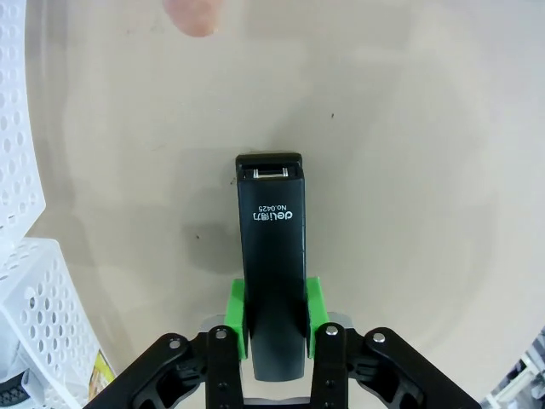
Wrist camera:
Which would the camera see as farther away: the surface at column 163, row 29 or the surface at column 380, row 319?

The surface at column 380, row 319

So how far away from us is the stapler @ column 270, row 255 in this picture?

~12.0 cm

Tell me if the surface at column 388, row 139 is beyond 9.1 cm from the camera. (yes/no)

Yes

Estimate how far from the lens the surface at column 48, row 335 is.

~13.3 cm

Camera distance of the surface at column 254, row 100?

~13.8 cm

